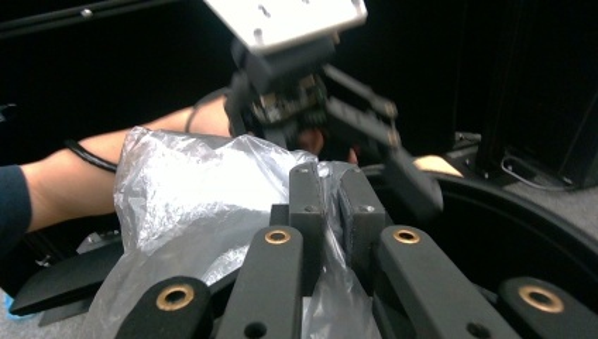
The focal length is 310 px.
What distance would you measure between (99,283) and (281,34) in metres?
0.505

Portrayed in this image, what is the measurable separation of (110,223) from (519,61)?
198.7 centimetres

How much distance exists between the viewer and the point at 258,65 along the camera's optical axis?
6.01 inches

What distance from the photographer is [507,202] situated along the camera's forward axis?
0.213 meters

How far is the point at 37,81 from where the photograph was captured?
39.80 inches

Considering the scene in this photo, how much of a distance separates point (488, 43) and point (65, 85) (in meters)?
1.662

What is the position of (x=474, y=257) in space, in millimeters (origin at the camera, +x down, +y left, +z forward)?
(71, -140, 243)

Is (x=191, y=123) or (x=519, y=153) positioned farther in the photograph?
(x=519, y=153)

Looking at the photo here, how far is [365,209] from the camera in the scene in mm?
79

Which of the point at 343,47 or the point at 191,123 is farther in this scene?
the point at 343,47

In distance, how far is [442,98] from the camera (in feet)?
4.657

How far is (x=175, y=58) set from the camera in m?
1.057

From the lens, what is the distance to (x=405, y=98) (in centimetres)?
136.3

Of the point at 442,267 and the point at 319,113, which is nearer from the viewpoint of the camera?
the point at 442,267

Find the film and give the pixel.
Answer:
(184, 184)

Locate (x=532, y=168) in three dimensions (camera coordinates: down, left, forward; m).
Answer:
(-0.002, -1.147, 1.490)

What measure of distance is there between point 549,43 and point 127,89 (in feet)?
5.183

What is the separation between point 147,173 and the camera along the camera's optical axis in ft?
0.442
